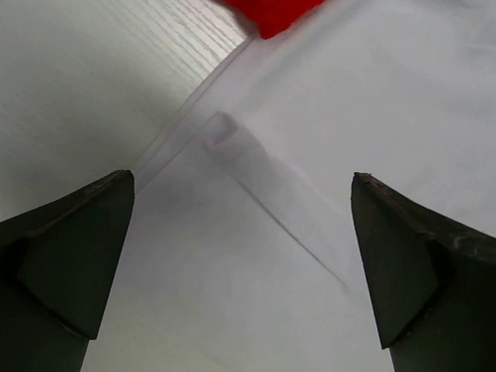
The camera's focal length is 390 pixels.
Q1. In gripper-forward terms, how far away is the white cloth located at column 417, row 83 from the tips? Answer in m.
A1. 0.110 metres

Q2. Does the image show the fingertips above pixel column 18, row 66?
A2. No

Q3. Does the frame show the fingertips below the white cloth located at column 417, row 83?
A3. Yes

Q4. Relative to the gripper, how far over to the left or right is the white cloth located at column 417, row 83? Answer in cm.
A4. Right by 11.3 centimetres

